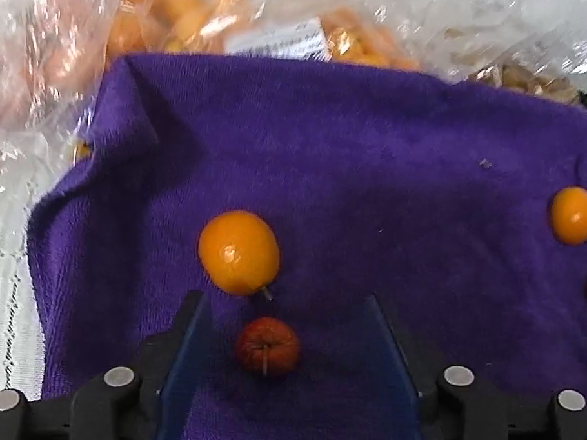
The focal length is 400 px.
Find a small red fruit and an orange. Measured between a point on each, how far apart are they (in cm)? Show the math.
Small red fruit: at (266, 346), depth ≈ 13.5 cm
Orange: at (238, 251), depth ≈ 14.5 cm
Gap across the image ≈ 3.5 cm
Depth gap = 14.5 - 13.5 = 1.0 cm
Total distance = √(gap across the image² + depth gap²) = √(3.5² + 1.0²) = 3.6 cm
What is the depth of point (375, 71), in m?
0.207
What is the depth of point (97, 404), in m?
0.064
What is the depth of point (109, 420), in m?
0.061
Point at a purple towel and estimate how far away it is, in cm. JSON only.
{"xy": [424, 164], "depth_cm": 21.8}
